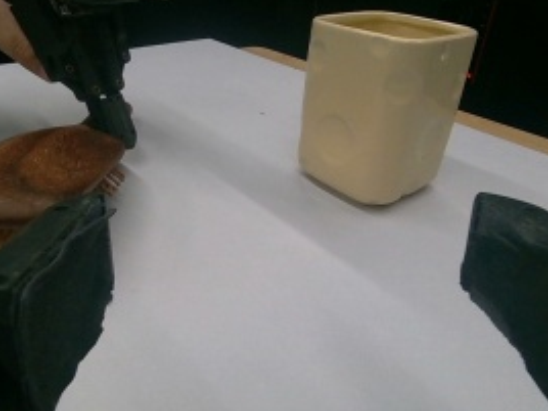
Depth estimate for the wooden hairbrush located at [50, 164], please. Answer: 245 millimeters.
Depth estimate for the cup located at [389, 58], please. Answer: 240 millimeters.
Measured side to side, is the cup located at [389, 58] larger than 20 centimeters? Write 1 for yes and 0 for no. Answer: 0
